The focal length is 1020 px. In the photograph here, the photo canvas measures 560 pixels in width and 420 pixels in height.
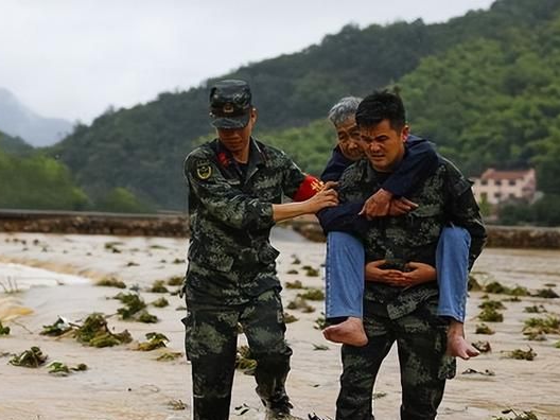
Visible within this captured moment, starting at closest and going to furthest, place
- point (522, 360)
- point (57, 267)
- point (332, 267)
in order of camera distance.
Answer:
point (332, 267), point (522, 360), point (57, 267)

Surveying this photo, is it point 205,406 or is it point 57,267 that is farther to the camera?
point 57,267

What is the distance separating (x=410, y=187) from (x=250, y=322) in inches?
50.9

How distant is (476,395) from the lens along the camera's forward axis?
682cm

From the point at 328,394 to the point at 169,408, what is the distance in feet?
3.79

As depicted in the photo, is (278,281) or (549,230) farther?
(549,230)

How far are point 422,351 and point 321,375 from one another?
11.2 feet

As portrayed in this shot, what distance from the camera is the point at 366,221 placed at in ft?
13.9

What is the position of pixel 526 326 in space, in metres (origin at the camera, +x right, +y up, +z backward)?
(2.72, -1.28, -11.32)

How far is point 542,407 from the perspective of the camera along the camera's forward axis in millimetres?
6473

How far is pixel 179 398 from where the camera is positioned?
659cm

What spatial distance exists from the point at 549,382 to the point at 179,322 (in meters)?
4.71

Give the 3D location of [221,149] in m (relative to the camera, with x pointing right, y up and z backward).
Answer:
(-0.29, 0.30, -5.03)

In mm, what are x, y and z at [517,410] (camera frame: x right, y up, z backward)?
(1446, -1226, -6258)

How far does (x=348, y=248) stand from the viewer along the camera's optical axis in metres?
4.19

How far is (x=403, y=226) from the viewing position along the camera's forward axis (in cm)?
427

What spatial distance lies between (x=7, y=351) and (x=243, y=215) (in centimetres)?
476

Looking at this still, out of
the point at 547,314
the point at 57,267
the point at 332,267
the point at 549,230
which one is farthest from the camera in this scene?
the point at 549,230

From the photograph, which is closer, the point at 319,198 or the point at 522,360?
the point at 319,198

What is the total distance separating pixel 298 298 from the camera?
14.1 meters

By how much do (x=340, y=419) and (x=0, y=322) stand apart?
22.8 ft

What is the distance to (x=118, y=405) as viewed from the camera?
20.9ft

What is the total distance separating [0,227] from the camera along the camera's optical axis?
40713mm
